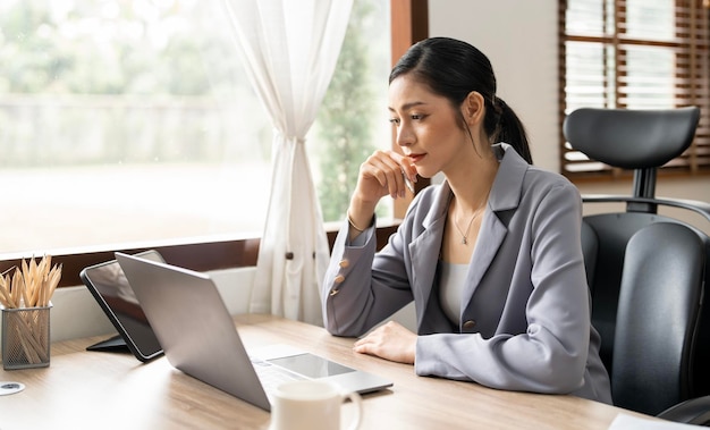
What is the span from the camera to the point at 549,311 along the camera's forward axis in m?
1.69

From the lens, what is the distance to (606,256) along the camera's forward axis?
7.22ft

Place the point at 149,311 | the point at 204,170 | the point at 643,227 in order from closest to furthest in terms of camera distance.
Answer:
the point at 149,311 < the point at 643,227 < the point at 204,170

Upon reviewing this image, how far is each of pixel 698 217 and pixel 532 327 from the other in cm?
230

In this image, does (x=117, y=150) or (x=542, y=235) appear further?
(x=117, y=150)

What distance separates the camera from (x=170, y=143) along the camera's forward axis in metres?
2.49

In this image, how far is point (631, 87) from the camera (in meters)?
3.63

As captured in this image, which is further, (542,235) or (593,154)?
(593,154)

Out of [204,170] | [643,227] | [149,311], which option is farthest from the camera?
[204,170]

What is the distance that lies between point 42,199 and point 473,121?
3.66 ft

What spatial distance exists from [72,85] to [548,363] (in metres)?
1.43

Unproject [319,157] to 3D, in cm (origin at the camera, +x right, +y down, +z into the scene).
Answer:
(-11, -18, 279)

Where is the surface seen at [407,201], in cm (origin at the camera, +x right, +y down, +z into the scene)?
(17, -4, 295)

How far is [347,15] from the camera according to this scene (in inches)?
101

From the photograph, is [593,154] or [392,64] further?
[392,64]

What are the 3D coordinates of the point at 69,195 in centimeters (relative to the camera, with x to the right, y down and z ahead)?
(-74, -5, 233)

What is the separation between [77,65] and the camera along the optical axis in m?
2.32

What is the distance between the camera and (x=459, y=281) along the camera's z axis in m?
2.02

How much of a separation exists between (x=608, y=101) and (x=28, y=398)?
103 inches

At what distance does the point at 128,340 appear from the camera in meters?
1.86

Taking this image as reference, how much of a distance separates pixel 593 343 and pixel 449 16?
134 centimetres

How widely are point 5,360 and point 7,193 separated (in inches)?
22.1

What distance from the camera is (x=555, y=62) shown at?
10.5 feet
